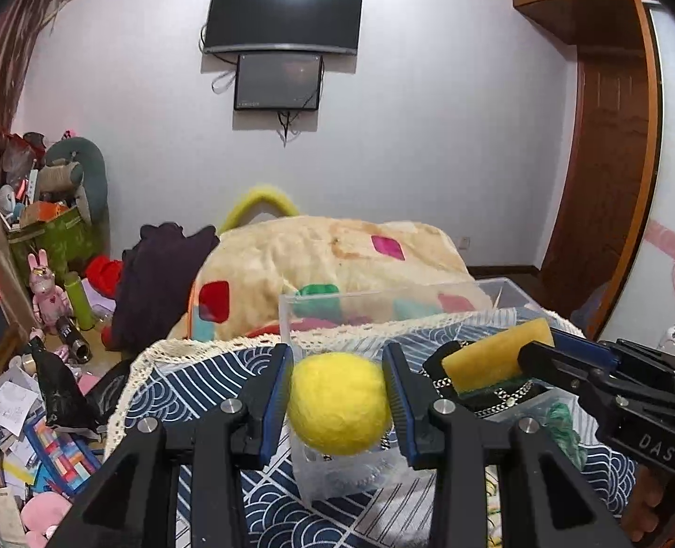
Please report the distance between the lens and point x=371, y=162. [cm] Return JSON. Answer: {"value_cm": 143.6}
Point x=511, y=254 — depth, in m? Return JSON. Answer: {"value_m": 1.961}
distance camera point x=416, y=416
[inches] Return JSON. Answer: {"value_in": 2.9}
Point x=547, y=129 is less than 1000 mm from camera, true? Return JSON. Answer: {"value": false}
